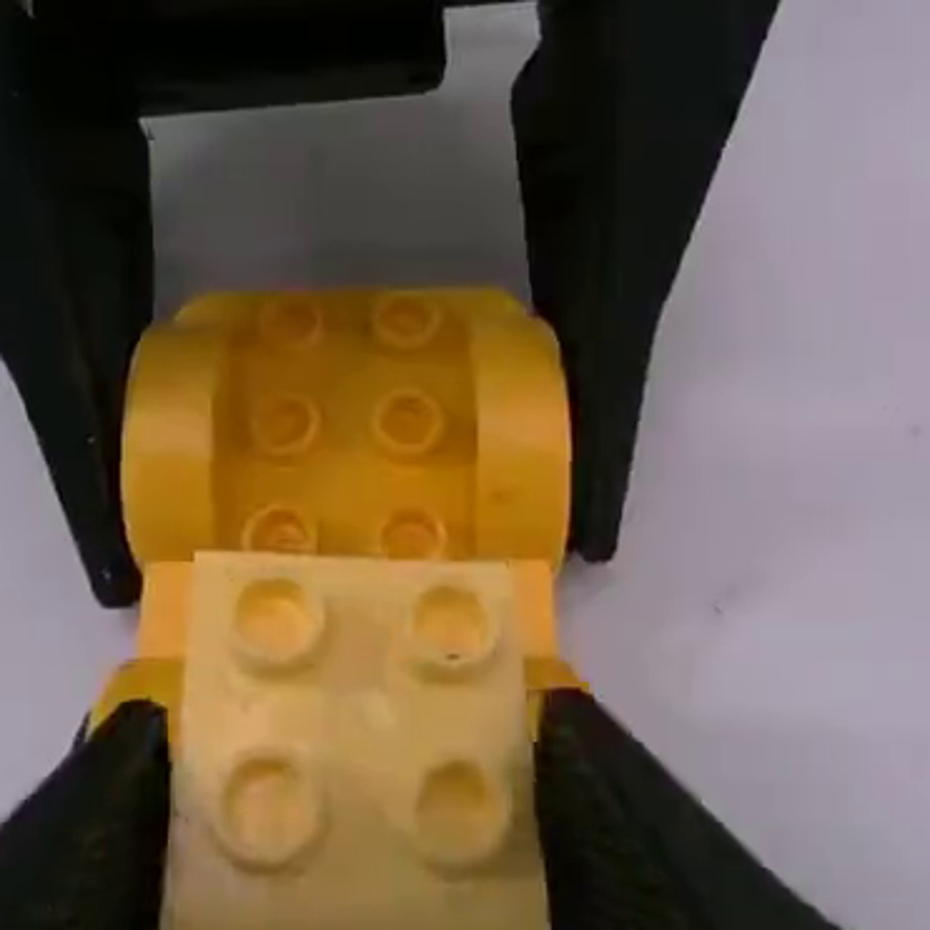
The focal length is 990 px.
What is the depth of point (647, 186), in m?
0.11
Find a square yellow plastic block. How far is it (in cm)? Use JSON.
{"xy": [352, 830], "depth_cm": 8.5}
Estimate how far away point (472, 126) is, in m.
0.19
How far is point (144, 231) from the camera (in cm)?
15.9
